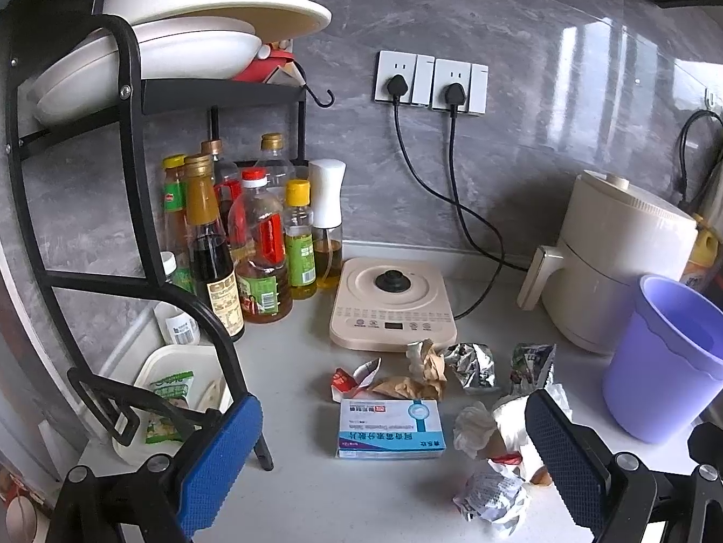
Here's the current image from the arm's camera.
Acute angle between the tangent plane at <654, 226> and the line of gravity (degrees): 2
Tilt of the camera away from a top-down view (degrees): 61
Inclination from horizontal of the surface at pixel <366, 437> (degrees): 2
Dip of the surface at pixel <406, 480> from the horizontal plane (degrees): 0
